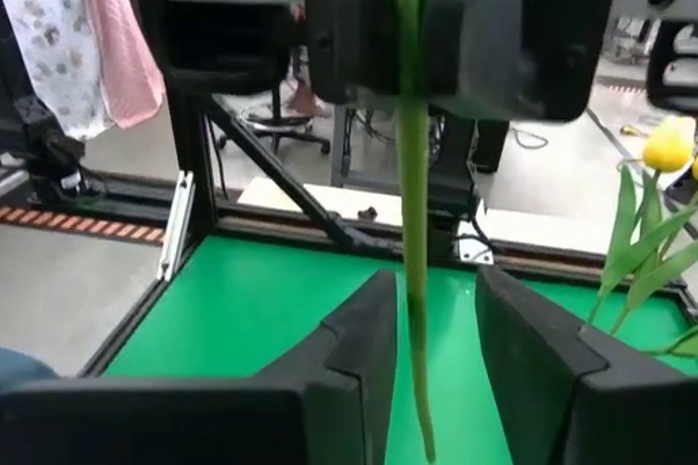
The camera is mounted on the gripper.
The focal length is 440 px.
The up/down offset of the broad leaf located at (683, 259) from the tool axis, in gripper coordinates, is 10cm down.
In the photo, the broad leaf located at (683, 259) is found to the right of the gripper.
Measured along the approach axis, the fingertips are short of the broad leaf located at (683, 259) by 22cm.
